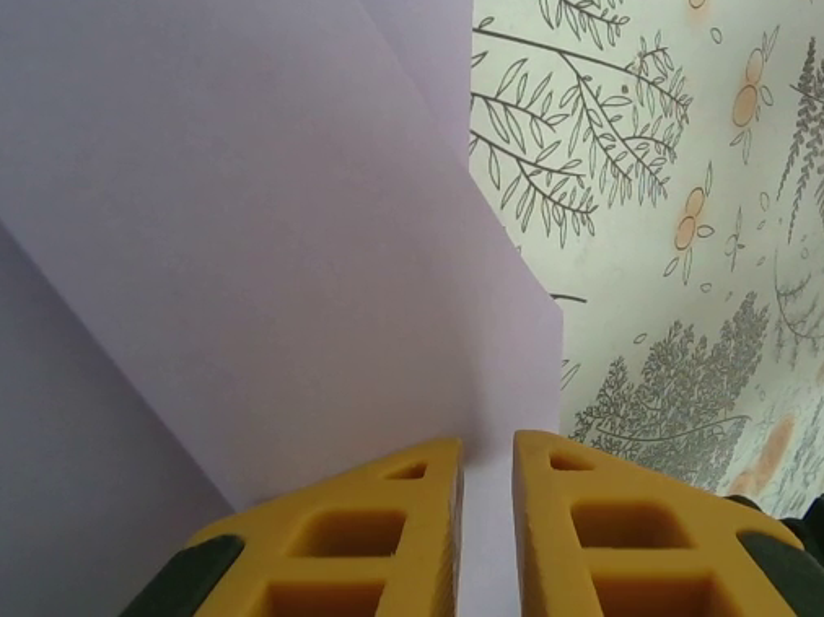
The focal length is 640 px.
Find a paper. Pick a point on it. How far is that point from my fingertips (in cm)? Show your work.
Where the fingertips would meet: at (488, 465), depth ~ 9.3 cm
Paper: at (197, 132), depth ~ 6.5 cm
Forward = object depth - fingertip depth = 6.5 - 9.3 = -2.8 cm
Right of the fingertips ~ -3.0 cm
Down from the fingertips ~ -4.4 cm
Total distance = sqrt(forward**2 + right**2 + down**2) = sqrt((-2.8)**2 + (-3.0)**2 + (-4.4)**2) = 6.0 cm
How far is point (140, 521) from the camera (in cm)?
7.6
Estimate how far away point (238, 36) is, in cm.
6.5
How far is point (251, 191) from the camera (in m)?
0.07
